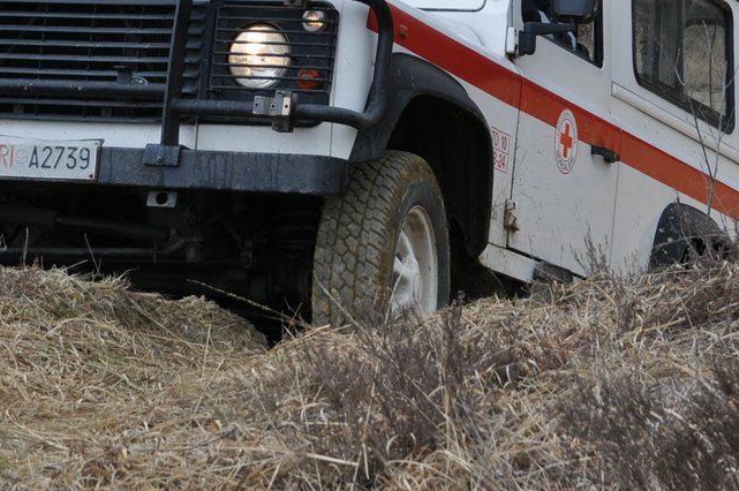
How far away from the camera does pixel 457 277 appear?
20.9 ft

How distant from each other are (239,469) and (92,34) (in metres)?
2.05

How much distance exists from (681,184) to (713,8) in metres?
1.02

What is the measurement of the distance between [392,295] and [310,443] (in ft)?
5.77

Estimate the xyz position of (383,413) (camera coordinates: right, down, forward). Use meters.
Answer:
(0.03, 0.35, 3.73)

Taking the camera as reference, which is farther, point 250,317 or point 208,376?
point 250,317

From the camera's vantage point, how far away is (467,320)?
4.85 meters

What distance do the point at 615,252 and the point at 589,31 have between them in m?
0.88

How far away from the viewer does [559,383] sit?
12.9 ft

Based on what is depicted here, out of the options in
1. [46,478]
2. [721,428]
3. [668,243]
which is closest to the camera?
[721,428]

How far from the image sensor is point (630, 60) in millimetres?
7171

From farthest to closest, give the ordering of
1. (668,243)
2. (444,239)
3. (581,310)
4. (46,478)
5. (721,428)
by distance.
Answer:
(668,243) → (444,239) → (581,310) → (46,478) → (721,428)

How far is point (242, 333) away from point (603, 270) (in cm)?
121

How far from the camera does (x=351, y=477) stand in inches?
141

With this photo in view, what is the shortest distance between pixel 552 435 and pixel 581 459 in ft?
0.63

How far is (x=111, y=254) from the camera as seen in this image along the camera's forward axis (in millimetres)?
5723

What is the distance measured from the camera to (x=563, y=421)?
3533 mm

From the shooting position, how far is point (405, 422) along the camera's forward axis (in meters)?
3.69

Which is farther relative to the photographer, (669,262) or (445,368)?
(669,262)

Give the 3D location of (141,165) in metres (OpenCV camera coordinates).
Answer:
(-0.66, -0.23, 5.10)

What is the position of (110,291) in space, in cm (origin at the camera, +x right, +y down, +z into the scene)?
(-80, 14, 542)

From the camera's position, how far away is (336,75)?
16.8ft

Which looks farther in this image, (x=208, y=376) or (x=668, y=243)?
(x=668, y=243)
